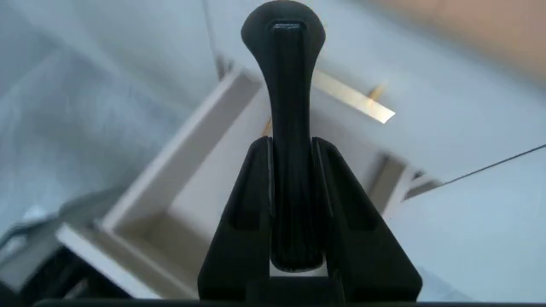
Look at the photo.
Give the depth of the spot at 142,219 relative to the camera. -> 46 cm
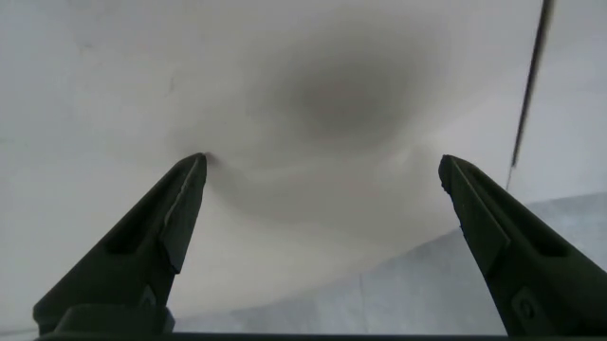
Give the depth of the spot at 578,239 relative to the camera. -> 49 cm
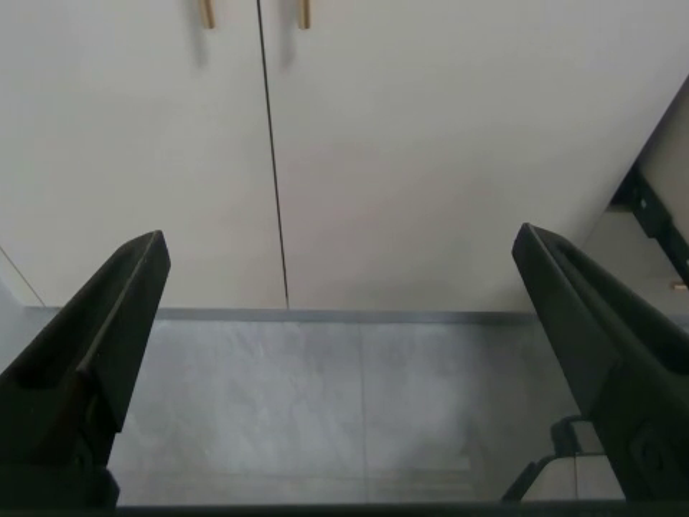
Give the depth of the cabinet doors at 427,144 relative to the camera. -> 51 cm
